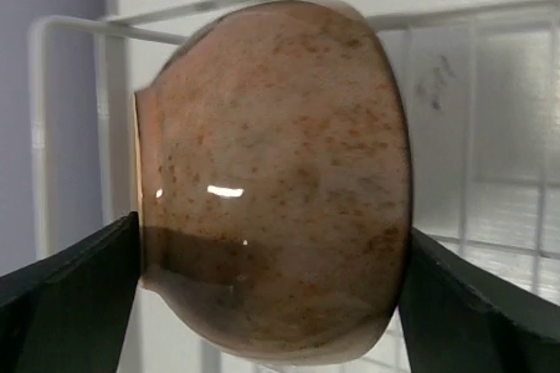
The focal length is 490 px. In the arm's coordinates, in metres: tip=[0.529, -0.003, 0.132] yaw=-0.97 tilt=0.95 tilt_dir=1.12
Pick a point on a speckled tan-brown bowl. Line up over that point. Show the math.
Speckled tan-brown bowl: at (273, 132)
Where the gripper would land: (268, 231)
Offset right in the image ≈ 0.016 m
Offset up in the image ≈ 0.030 m
Image right, in the arm's axes = (cos(yaw), sin(yaw)) = (cos(-0.97), sin(-0.97)) = (0.565, -0.825)
Image up, in the arm's axes = (-sin(yaw), cos(yaw)) = (0.825, 0.565)
Move = offset right × image right + offset up × image up = 0.016 × (0.565, -0.825) + 0.030 × (0.825, 0.565) = (0.034, 0.004) m
Target = tip + move = (0.529, -0.003) + (0.034, 0.004) = (0.563, 0.001) m
Distance to move = √(0.034² + 0.004²) = 0.034 m
Lined up before moving (within 0.02 m)? 0.034 ≥ 0.02, so no
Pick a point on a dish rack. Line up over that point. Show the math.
Dish rack: at (544, 102)
Where the gripper would land: (268, 231)
Offset right in the image ≈ 0.059 m
Offset up in the image ≈ 0.044 m
Image right, in the arm's axes = (cos(yaw), sin(yaw)) = (cos(-0.97), sin(-0.97)) = (0.565, -0.825)
Image up, in the arm's axes = (-sin(yaw), cos(yaw)) = (0.825, 0.565)
Move = offset right × image right + offset up × image up = 0.059 × (0.565, -0.825) + 0.044 × (0.825, 0.565) = (0.070, -0.024) m
Target = tip + move = (0.529, -0.003) + (0.070, -0.024) = (0.599, -0.027) m
Distance to move = √(0.070² + (-0.024)²) = 0.074 m
Lined up before moving (within 0.02 m)? 0.074 ≥ 0.02, so no
